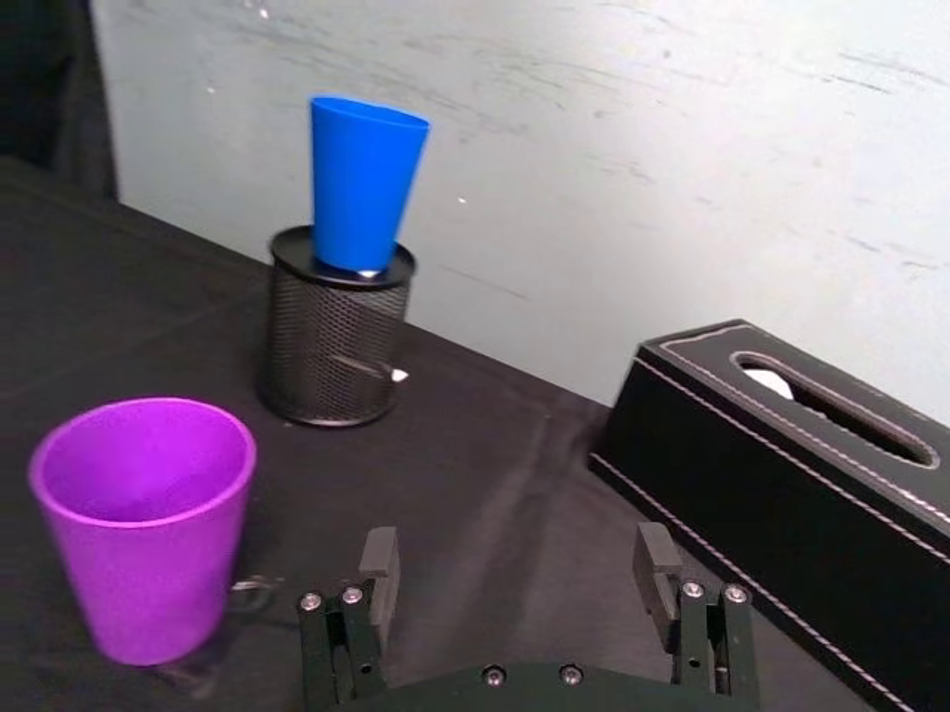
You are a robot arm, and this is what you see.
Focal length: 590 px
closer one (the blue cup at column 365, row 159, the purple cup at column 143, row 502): the purple cup
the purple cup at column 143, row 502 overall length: 0.091 m
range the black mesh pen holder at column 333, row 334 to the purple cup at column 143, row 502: 0.129 m
